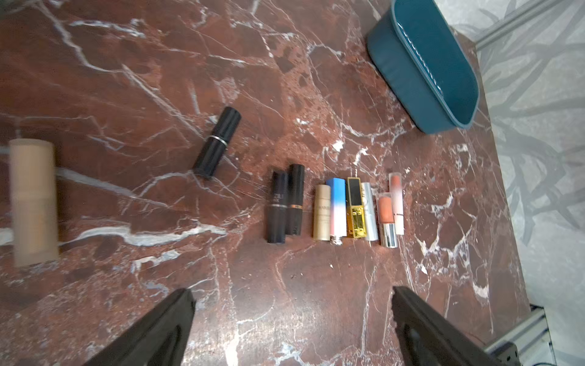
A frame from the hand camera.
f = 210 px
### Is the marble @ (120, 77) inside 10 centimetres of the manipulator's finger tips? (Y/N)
N

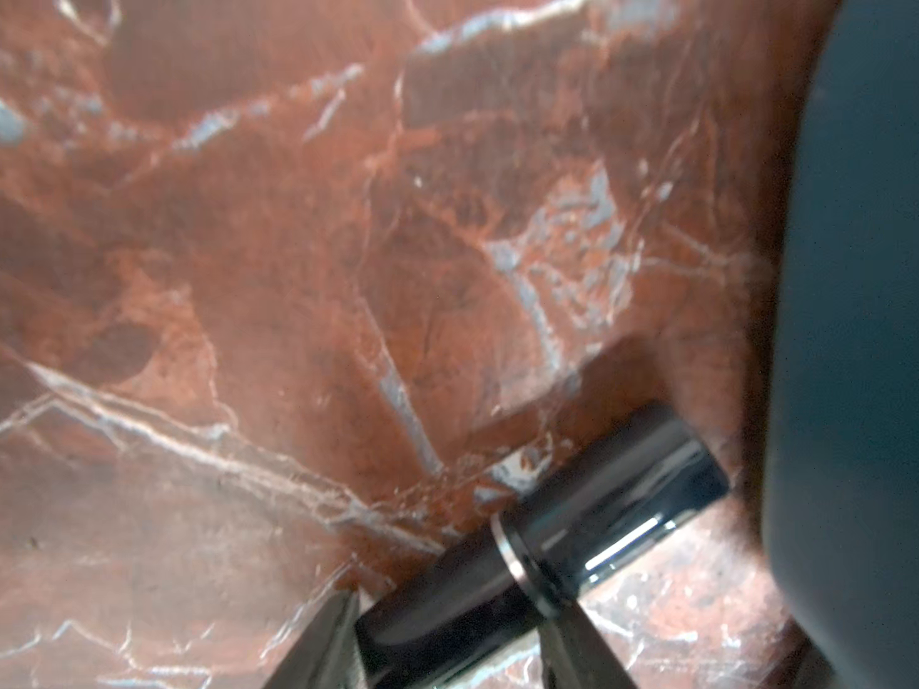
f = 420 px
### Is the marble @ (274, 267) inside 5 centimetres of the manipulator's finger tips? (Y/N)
N

